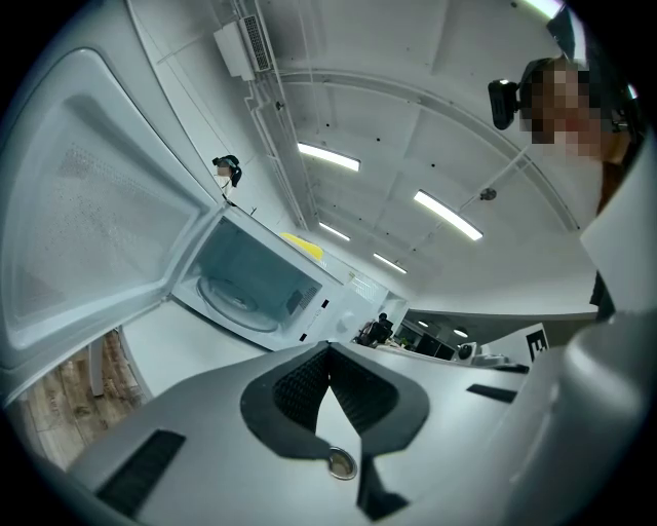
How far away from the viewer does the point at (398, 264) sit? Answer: ~525.7 cm.
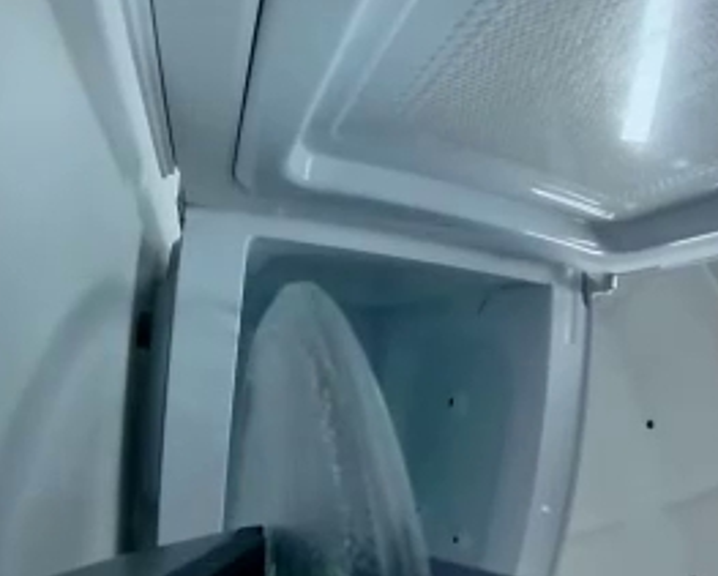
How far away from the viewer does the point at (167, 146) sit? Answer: ~10.9 cm.
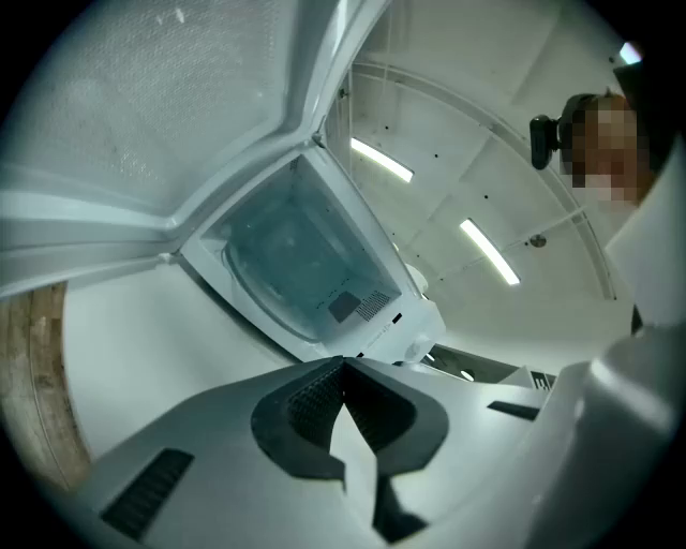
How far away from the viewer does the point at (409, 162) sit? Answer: ~254.8 cm.
